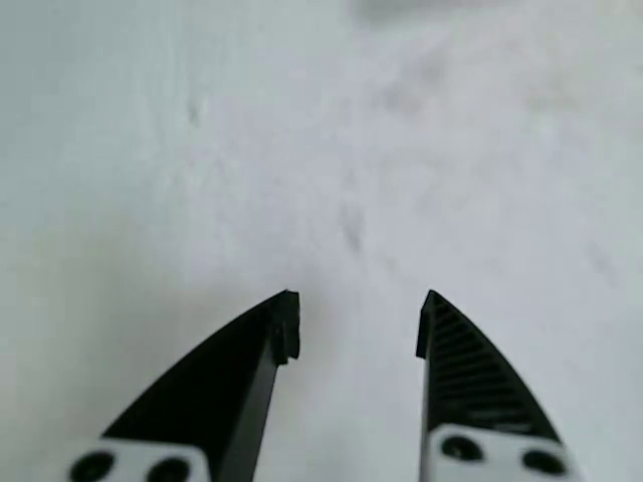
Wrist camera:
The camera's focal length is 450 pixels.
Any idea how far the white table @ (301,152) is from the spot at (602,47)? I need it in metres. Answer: Close to 0.138 metres.
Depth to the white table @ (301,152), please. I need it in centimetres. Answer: 20.9 centimetres or so.
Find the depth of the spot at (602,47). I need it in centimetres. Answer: The spot at (602,47) sits about 19.6 centimetres away.
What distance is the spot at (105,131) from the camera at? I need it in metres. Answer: It's roughly 0.235 metres from the lens.
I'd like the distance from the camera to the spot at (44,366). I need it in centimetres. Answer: Roughly 20.1 centimetres from the viewpoint.
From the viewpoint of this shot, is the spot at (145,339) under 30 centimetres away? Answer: yep
